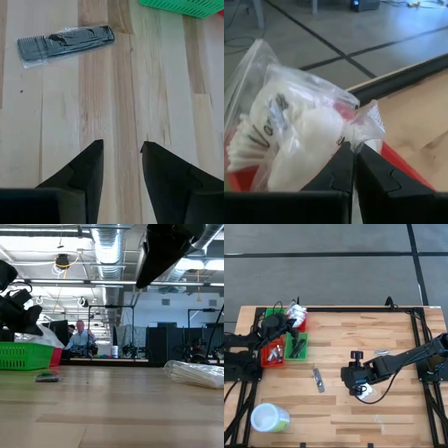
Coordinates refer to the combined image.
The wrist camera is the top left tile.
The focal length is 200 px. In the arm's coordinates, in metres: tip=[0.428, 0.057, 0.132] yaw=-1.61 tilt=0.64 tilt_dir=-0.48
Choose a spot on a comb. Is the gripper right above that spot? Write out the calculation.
Comb: at (65, 42)
Where the gripper would land: (76, 152)
Error right in the picture ≈ -0.020 m
Error up in the picture ≈ 0.137 m
Picture right, in the arm's axes = (cos(yaw), sin(yaw)) = (cos(-1.61), sin(-1.61)) = (-0.039, -0.999)
Picture up, in the arm's axes = (-sin(yaw), cos(yaw)) = (0.999, -0.039)
Move = error right * picture right + error up * picture up = -0.020 * (-0.039, -0.999) + 0.137 * (0.999, -0.039) = (0.138, 0.015) m
New position = tip + move = (0.428, 0.057) + (0.138, 0.015) = (0.566, 0.072) m
Distance to move = sqrt(0.138^2 + 0.015^2) = 0.139 m
Lined up (within 0.02 m)? 0.139 >= 0.02, so no
